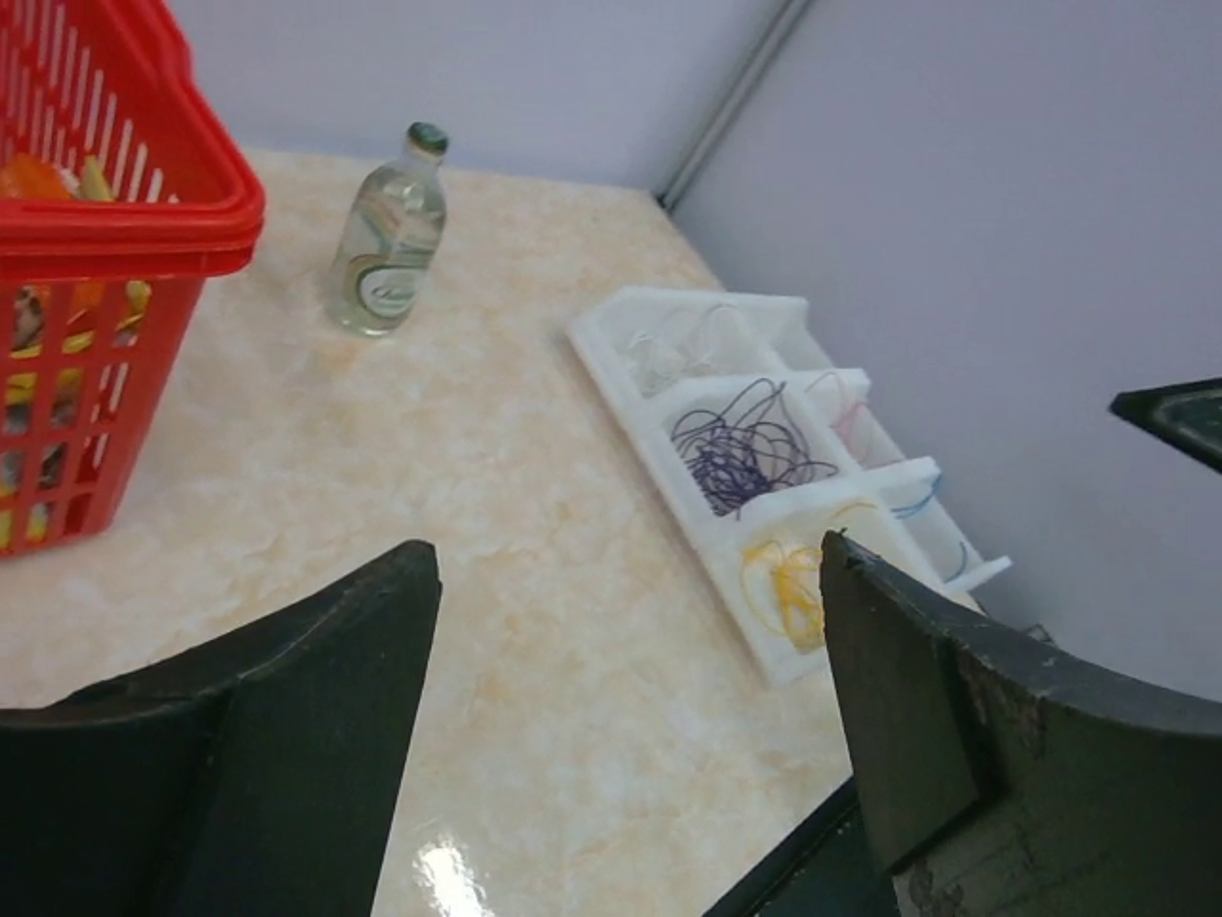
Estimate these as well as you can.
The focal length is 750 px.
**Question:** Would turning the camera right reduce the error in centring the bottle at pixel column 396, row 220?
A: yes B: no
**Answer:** B: no

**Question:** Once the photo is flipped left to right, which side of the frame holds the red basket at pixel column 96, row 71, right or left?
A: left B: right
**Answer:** B: right

